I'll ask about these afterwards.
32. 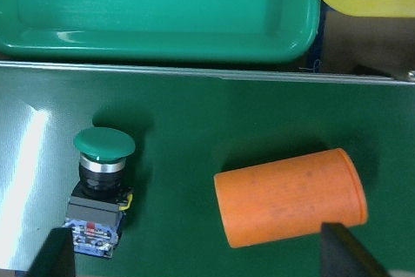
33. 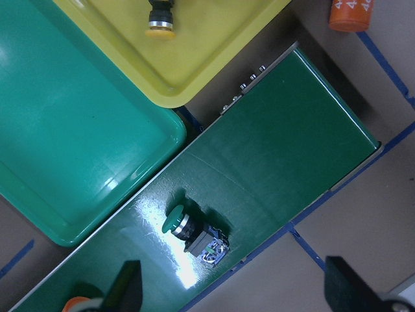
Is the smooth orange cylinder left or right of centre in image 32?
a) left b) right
b)
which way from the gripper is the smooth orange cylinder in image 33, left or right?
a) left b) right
b)
